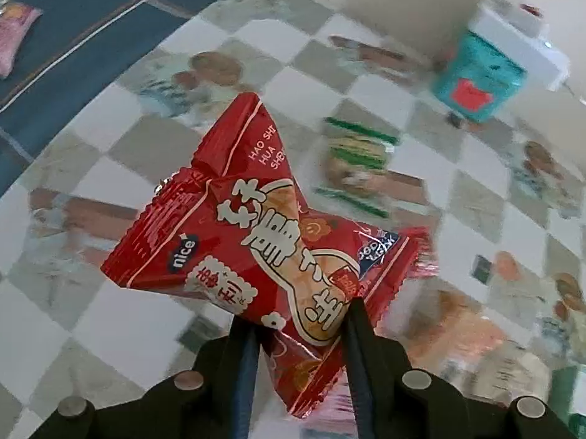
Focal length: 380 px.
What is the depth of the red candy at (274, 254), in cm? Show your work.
Real span: about 6.1 cm
Opposite edges: (170, 177), (346, 308)
Span in the image = sqrt((346 - 170)^2 + (308 - 177)^2) = 219 px
Depth = focal length * real span / span in the image = 380 * 6.1 / 219 = 10.6 cm
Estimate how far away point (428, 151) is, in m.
0.359
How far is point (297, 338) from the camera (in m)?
0.097
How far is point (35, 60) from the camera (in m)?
0.294
